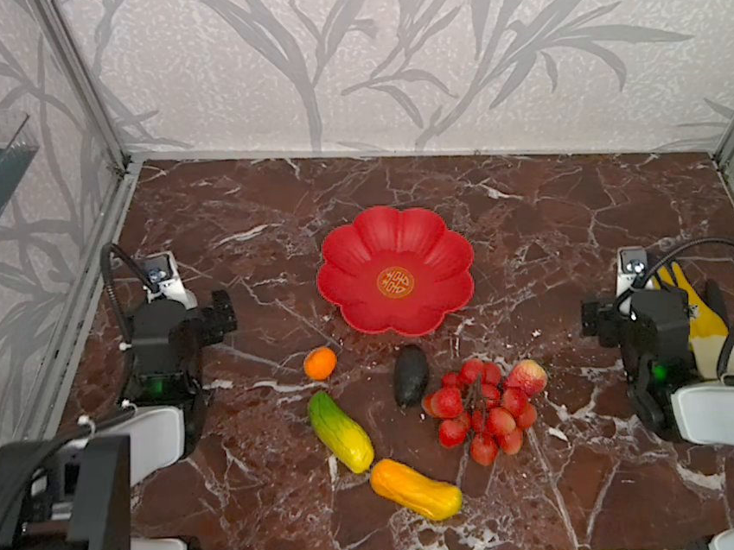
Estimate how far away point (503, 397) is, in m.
0.863
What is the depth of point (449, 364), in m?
0.963
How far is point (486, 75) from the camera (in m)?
1.147
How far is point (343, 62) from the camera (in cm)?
112.0
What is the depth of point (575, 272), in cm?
107.5
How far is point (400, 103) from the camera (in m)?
1.191
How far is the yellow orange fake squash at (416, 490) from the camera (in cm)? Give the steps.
Real span ≈ 12.4 cm
Endpoints: (370, 472), (462, 508)
Span in the image = √((462 - 370)² + (508 - 472)²) = 99 px
Focal length ≈ 640 px
Distance from the camera = focal length × real span / span in the image = 640 × 12.4 / 99 = 80.2 cm
